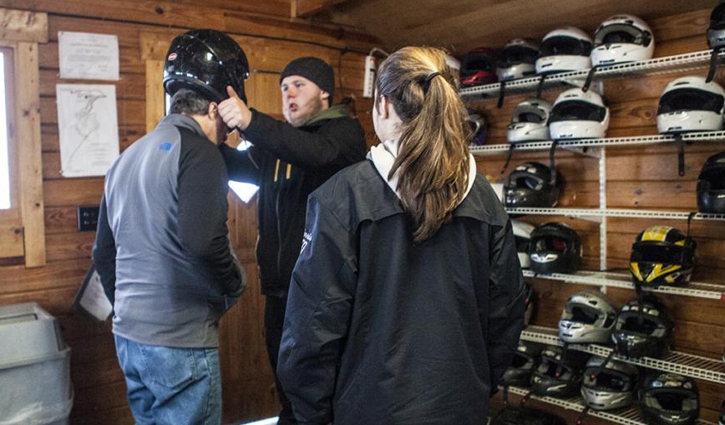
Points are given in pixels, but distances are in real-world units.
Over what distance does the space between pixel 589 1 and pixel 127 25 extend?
2480 millimetres

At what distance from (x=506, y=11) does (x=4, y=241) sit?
297 centimetres

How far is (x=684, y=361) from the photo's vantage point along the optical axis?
3.14 meters

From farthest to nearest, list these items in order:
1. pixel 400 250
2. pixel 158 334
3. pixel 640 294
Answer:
1. pixel 640 294
2. pixel 158 334
3. pixel 400 250

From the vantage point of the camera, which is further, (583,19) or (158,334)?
(583,19)

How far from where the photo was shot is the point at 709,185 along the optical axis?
301cm

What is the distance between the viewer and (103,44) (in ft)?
10.9

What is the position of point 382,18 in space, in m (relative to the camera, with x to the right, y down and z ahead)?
(0.13, -1.27, 4.19)

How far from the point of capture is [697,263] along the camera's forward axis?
3360mm

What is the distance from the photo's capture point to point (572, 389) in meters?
3.56

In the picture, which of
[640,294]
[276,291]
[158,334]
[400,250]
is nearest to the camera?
[400,250]

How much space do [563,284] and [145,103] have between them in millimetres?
2700

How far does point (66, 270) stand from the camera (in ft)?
10.7

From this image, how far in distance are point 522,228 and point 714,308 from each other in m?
1.13

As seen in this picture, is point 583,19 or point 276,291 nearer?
point 276,291

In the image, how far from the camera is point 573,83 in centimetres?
367

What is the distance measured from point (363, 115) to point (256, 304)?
59.6 inches

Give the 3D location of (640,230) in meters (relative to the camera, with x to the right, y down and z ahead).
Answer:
(1.57, 0.10, 3.57)

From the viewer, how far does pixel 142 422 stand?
7.06 feet

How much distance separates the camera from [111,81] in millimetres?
3356

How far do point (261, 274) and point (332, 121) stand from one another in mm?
731

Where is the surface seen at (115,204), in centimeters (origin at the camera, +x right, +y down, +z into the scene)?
(-83, -3, 215)

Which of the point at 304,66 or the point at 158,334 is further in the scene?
the point at 304,66
